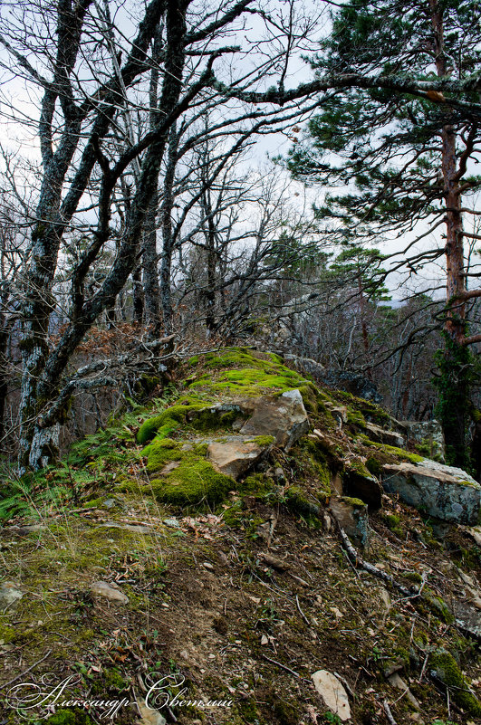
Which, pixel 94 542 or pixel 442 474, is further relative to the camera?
pixel 442 474

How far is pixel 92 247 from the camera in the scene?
4.83 m

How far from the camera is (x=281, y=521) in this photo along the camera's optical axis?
10.2ft

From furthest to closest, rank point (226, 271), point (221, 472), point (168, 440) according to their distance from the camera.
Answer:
point (226, 271)
point (168, 440)
point (221, 472)

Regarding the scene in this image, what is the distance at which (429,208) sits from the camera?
994cm

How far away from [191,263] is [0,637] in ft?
40.9

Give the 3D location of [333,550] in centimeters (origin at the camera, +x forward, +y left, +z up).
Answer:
(310, -78, -158)

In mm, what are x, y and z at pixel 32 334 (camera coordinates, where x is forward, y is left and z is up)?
(6273, 3527, 475)

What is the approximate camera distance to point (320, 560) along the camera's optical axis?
292cm

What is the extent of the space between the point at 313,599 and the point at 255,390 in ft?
9.78

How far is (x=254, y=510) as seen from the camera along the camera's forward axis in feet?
10.1

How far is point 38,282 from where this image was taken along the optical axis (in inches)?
252

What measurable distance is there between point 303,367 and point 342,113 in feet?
21.1

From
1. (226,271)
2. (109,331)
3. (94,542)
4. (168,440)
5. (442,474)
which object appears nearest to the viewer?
(94,542)

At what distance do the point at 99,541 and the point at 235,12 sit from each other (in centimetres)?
659

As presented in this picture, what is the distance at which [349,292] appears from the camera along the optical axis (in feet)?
78.5

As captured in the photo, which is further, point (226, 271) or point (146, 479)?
point (226, 271)

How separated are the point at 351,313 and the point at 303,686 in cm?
2133

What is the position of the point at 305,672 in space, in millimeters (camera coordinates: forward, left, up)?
(1969, -347, -1646)

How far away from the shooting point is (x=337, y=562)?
9.84 ft

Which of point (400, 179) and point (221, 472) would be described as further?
point (400, 179)

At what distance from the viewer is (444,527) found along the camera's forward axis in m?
4.78

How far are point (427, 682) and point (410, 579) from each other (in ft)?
3.51
